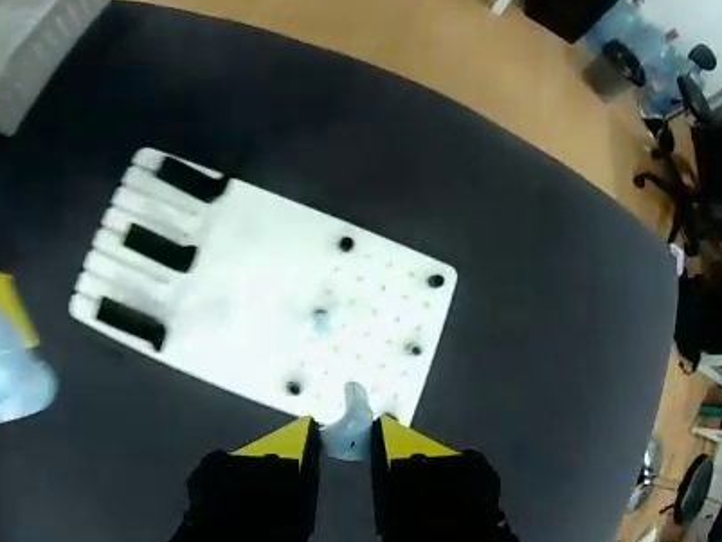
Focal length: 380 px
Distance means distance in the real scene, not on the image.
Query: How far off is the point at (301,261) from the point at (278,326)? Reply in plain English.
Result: The distance is about 5.4 cm.
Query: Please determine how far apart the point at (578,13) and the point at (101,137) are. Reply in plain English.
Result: They're about 203.5 cm apart.
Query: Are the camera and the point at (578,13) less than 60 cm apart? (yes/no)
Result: no
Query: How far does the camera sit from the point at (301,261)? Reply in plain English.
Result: About 29.8 cm from the camera.
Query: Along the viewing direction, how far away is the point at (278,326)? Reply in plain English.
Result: That's 28.6 cm.
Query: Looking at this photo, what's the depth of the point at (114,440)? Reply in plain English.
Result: Depth: 24.5 cm.
